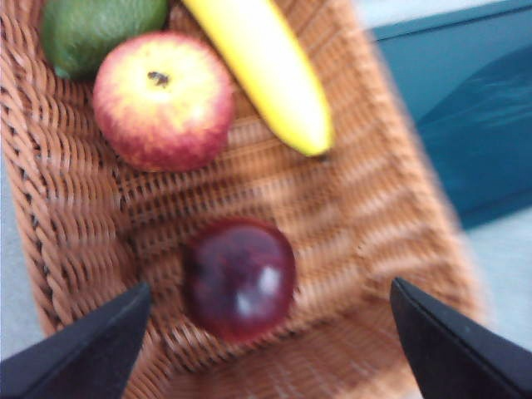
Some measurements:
> how far should the hand go to the side and up or down to be in front of the apple
Answer in millimeters. Leave out the unit. Positive means right and down.
[-51, -53]
> Give me the in-plane correction for aiming the gripper at the banana. Answer in millimeters. Leave out the unit. Positive means right and down.
[-7, -64]
> Looking at the image, how far left or right of the fingertips is the plum in millimeters? Leave out the unit. Positive means right.
-16
